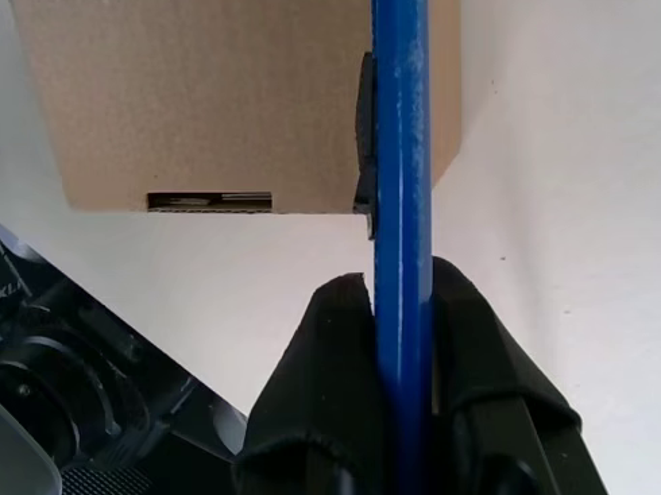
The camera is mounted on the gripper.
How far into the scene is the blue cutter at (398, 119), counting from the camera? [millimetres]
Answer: The blue cutter at (398, 119) sits about 66 millimetres away.
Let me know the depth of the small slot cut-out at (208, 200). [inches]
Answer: Close to 5 inches.
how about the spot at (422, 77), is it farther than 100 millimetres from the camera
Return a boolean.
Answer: false
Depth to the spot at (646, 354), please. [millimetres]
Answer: Around 153 millimetres.
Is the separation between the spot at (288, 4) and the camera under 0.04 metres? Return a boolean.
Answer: false
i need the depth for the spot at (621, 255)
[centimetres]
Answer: Looks like 15 centimetres.
